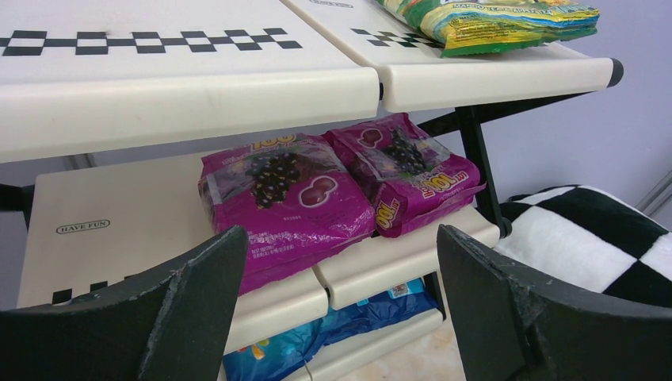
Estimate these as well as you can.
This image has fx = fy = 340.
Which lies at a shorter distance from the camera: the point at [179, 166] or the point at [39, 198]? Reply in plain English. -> Between the point at [179, 166] and the point at [39, 198], the one closer to the camera is the point at [39, 198].
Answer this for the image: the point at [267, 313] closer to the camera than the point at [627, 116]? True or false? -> True.
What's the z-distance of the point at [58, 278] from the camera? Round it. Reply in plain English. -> The estimated depth of the point at [58, 278] from the camera is 28 cm.
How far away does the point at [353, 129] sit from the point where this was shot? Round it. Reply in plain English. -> The camera is separated from the point at [353, 129] by 41 cm.
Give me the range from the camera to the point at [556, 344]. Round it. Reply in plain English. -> Judging by eye, the point at [556, 344] is 7 cm from the camera.
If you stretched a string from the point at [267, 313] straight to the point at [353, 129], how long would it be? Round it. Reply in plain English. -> In the real scene, the point at [267, 313] and the point at [353, 129] are separated by 23 cm, point to point.
